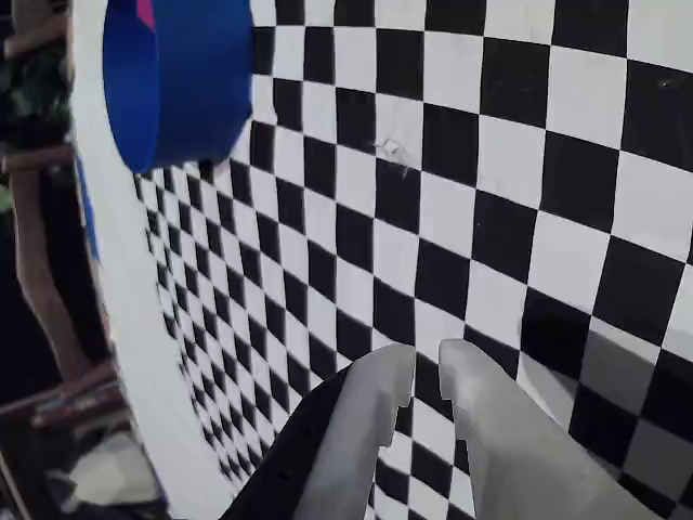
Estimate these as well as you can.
Tell me how far into the scene the surface at (609, 82) sits, measured from the camera. In millimeters, please.
roughly 115 millimetres
Find the distance between the surface at (338, 146) and the surface at (251, 38). In millimeters, please.
roughly 68 millimetres
How distant is the surface at (264, 311) from the surface at (353, 248)? In millimeters, please.
roughly 87 millimetres
Is the surface at (141, 412) less than 1300 millimetres from the camera? True or false?
true
Which sits further from the lens, the surface at (338, 146) or the surface at (264, 311)?
the surface at (264, 311)
How far back from the lens is the surface at (160, 46)? In millimeters, please.
roughly 191 millimetres
How far off is the surface at (160, 46) from the surface at (141, 412)? In millimeters, please.
roughly 539 millimetres
Tell me the distance from the viewpoint to the surface at (353, 248). In millimeters, please.
roughly 201 millimetres
